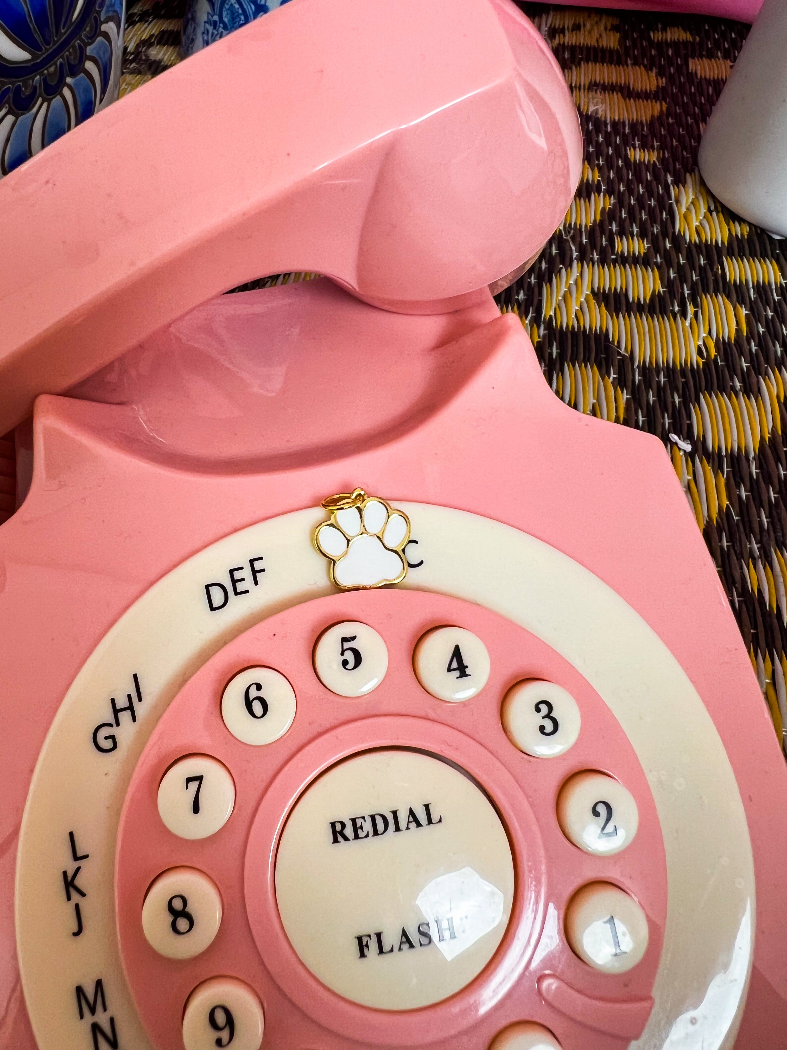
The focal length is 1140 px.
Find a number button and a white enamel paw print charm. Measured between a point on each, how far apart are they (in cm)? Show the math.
Number button: pixel (182, 912), depth ≈ 18.3 cm
White enamel paw print charm: pixel (363, 541), depth ≈ 20.6 cm
Gap across the image ≈ 6.6 cm
Depth gap = 20.6 − 18.3 = 2.3 cm
Straight-line distance = √(gap across the image² + depth gap²) = √(6.6² + 2.3²) = 7.0 cm
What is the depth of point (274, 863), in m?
0.19
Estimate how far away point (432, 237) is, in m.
0.23
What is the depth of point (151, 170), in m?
0.21
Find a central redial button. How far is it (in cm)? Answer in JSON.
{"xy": [394, 880], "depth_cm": 18.4}
